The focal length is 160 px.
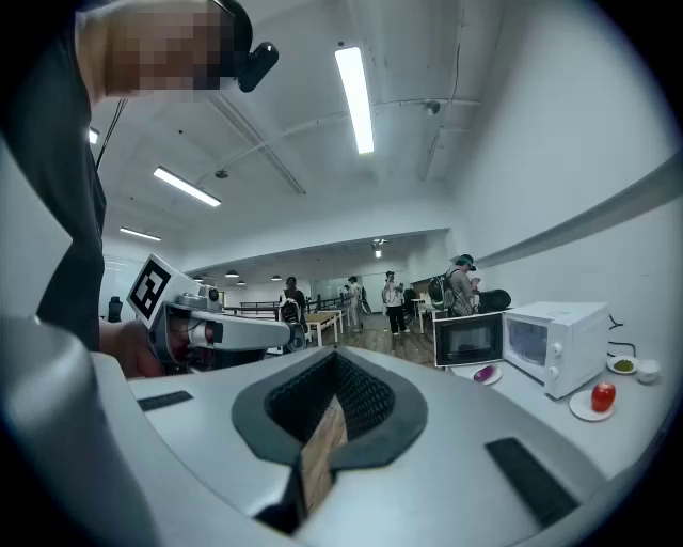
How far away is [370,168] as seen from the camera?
273.3cm

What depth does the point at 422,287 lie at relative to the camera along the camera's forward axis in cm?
410.4

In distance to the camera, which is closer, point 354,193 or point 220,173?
point 220,173

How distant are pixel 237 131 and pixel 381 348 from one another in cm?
451.3

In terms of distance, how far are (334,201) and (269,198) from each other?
1653 mm

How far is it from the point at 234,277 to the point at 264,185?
10.274 ft

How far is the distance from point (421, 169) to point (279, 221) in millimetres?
3135

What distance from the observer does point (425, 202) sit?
267.1 centimetres

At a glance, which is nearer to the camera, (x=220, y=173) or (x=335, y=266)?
(x=220, y=173)

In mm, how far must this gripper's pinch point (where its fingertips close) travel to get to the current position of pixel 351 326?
5201

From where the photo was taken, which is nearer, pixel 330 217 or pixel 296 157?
pixel 296 157

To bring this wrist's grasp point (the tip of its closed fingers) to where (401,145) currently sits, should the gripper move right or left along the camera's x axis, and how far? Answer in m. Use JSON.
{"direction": "right", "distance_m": 0.985}

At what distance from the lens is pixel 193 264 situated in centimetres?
398.5

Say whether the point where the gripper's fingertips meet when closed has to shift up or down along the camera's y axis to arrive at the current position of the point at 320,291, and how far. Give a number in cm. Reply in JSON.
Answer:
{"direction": "down", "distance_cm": 64.9}

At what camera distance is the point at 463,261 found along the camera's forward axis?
1.750 m

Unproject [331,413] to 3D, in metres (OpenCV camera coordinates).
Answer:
(-0.078, 1.517, 1.343)

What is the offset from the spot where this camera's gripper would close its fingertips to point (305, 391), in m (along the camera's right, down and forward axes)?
(-0.011, 0.012, -0.034)

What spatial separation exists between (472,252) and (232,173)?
14.548 feet

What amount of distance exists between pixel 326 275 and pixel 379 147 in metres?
3.653

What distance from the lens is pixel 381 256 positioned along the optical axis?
468.8 centimetres

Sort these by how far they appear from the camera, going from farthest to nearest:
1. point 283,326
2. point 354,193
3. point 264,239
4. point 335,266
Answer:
point 335,266 > point 264,239 > point 354,193 > point 283,326

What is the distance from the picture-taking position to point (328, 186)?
3.191 m

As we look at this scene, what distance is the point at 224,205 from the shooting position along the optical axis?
11.125 feet

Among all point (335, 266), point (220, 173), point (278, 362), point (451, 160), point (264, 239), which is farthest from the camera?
point (335, 266)

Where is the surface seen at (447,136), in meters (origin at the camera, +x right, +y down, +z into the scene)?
(1.518, -1.847, 1.608)

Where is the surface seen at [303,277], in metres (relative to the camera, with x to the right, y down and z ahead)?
(-1.063, 0.260, 4.772)

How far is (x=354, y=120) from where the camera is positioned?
1.270 m
